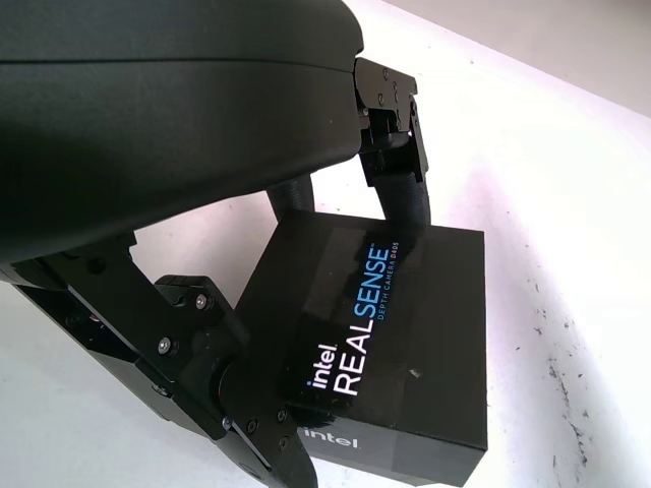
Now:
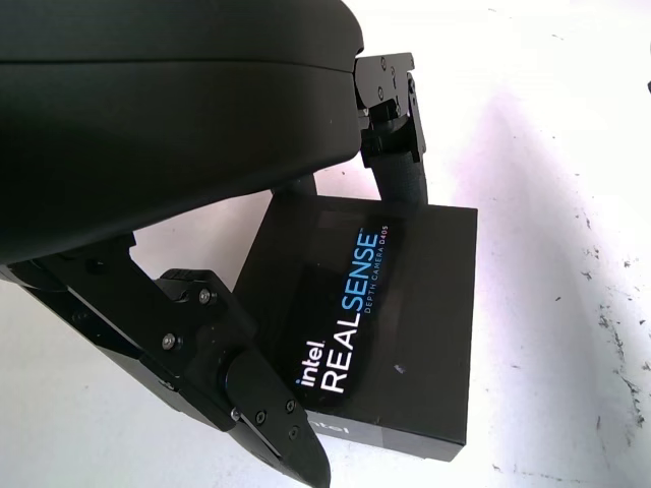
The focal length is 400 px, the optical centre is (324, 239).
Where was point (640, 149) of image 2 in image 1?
[569, 235]
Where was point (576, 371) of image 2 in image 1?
[534, 413]
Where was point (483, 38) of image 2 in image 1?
[452, 121]
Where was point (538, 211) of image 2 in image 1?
[499, 272]
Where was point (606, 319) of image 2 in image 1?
[554, 370]
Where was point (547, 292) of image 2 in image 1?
[509, 341]
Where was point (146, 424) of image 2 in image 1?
[131, 438]
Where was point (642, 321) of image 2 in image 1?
[580, 375]
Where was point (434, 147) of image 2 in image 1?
hidden
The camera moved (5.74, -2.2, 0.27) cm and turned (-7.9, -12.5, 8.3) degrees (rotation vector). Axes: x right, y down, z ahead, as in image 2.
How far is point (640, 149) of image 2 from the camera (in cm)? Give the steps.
Same point in image 1: (569, 235)
Lens distortion: small
With the camera's turn undone = (569, 235) rotated by (7.9, 12.5, -8.3) degrees = (708, 123)
Shift in x = 708 − 640 = 68 px
Pixels from centre = 708 − 324 = 384 px
Depth = (focal length × move right − pixels from centre × move ahead) / shift = (400 × 5.74 − 384 × 0.27) / 68 = (2296 − 103.68) / 68 = 2192.32 / 68 = 32.2 cm
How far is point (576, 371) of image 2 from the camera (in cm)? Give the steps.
Same point in image 1: (534, 413)
Lens distortion: small
With the camera's turn undone = (534, 413) rotated by (7.9, 12.5, -8.3) degrees = (671, 331)
Shift in x = 671 − 576 = 95 px
Pixels from centre = 671 − 324 = 347 px
Depth = (focal length × move right − pixels from centre × move ahead) / shift = (400 × 5.74 − 347 × 0.27) / 95 = (2296 − 93.69) / 95 = 2202.31 / 95 = 23.2 cm
